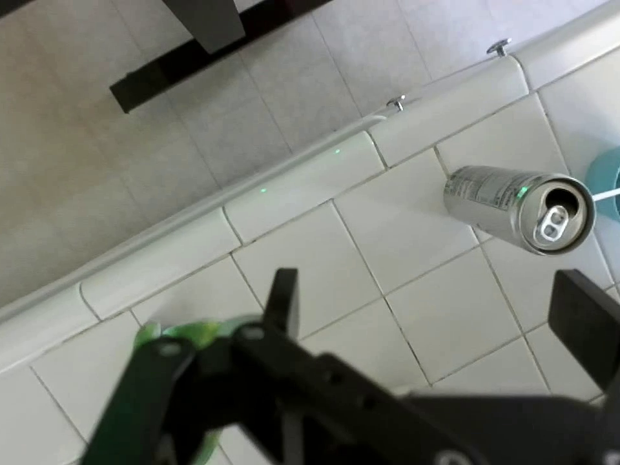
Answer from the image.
The span of the can from edge to edge is 56 mm.
distance from the can at (498, 200) to the tiled counter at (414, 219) is roughly 128 mm
From the camera's viewpoint, the closer of the can and the tiled counter is the can.
